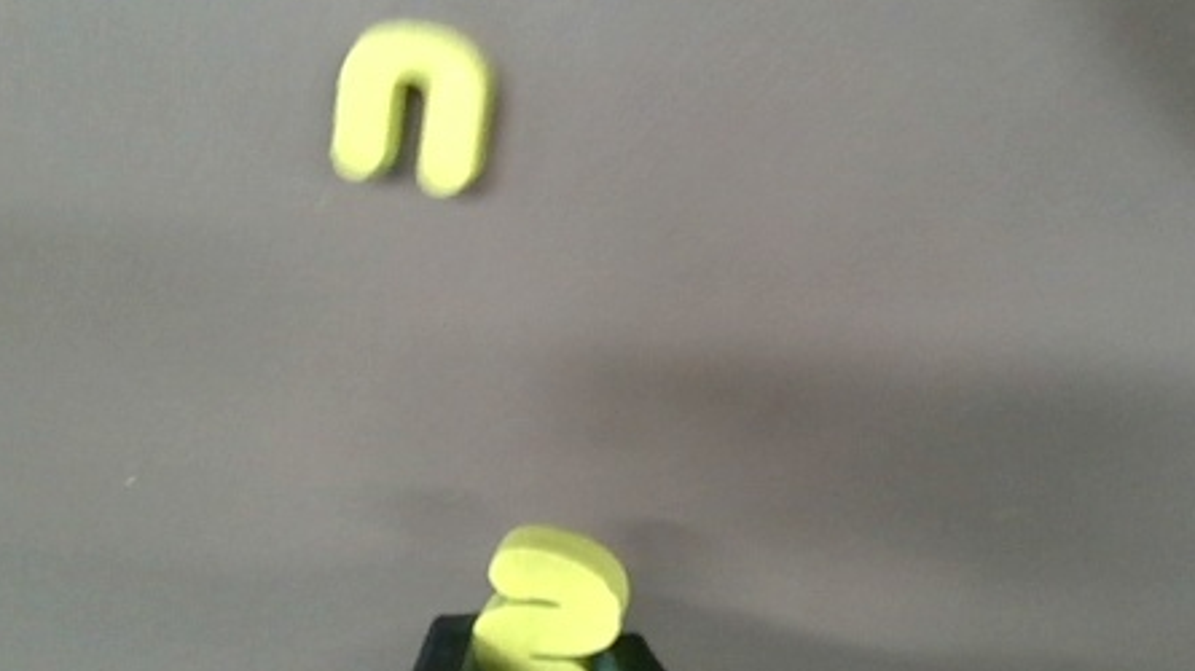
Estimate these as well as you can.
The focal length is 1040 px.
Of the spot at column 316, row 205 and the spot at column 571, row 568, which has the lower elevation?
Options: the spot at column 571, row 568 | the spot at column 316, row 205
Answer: the spot at column 316, row 205
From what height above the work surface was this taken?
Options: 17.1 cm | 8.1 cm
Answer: 17.1 cm
